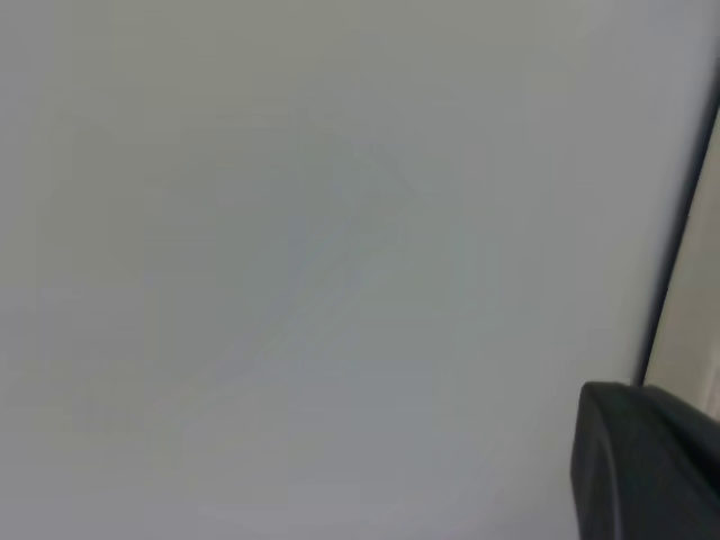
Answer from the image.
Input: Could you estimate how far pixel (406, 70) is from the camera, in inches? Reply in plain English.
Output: In camera coordinates, pixel (406, 70) has a depth of 24.7 in.
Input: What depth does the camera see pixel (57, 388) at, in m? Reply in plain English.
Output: From where the picture was taken, pixel (57, 388) is about 0.617 m away.
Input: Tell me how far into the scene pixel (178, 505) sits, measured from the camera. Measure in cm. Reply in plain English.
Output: The camera is separated from pixel (178, 505) by 74.0 cm.
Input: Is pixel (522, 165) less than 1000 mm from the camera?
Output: yes
